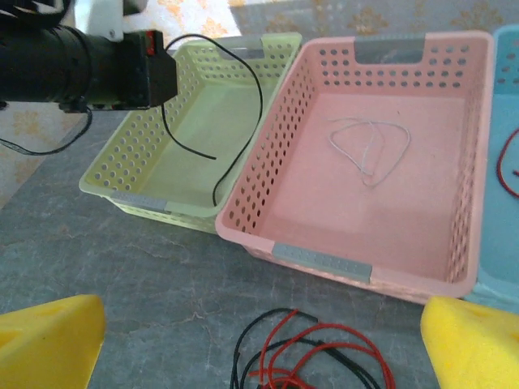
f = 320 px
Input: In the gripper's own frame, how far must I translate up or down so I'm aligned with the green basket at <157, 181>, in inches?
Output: Go 4.6 in down.
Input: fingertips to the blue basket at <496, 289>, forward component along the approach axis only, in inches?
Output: I'd say 3.4 in.
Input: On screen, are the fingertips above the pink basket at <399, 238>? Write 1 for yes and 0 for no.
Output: 0.
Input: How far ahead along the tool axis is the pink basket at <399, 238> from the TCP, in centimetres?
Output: Around 19.8 cm to go.
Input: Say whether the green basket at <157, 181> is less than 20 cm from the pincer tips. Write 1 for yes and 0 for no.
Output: 0
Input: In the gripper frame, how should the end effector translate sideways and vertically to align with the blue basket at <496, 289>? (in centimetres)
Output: Go 15.1 cm right and 7.3 cm down.
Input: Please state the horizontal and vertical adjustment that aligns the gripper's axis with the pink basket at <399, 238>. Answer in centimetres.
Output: Shift 13.8 cm right and 11.0 cm down.
